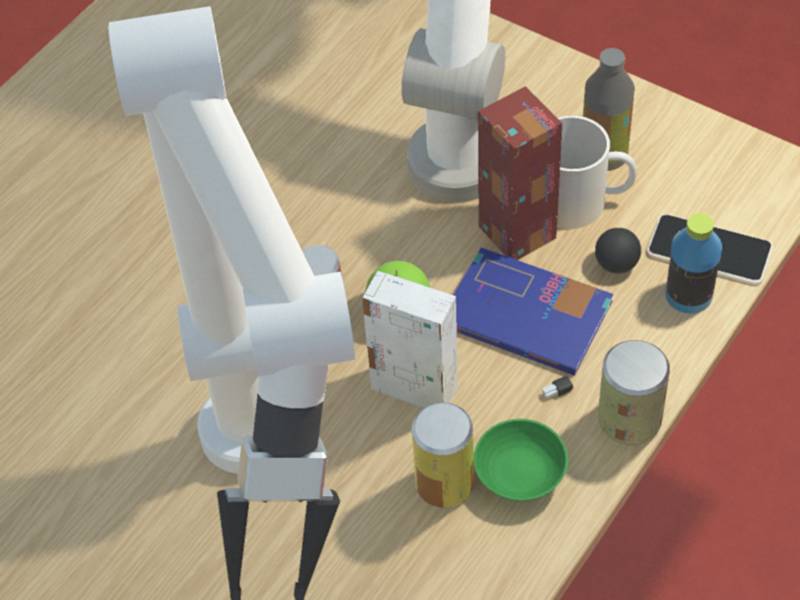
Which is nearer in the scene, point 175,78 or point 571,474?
point 175,78

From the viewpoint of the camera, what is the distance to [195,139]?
1462mm

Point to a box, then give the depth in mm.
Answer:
(518, 173), 1938 mm

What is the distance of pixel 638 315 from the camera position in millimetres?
2015

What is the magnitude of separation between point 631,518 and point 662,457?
0.136m

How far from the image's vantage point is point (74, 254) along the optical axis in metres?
2.107

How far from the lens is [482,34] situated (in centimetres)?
197.2

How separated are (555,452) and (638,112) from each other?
0.548 meters

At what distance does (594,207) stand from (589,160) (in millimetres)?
68

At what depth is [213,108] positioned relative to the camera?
1.464m

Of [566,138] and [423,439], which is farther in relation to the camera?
[566,138]

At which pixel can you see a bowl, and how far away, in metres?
(520,459), 1.897 metres

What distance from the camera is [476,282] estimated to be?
6.681ft

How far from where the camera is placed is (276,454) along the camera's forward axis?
154.4 centimetres

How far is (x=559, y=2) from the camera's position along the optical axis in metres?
3.628

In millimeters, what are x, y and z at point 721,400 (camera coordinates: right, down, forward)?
(577, 181, 3004)

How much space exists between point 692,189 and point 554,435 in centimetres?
42.9

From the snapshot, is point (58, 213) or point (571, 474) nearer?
point (571, 474)

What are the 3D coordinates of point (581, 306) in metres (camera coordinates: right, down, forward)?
(0.218, 0.008, 2.008)
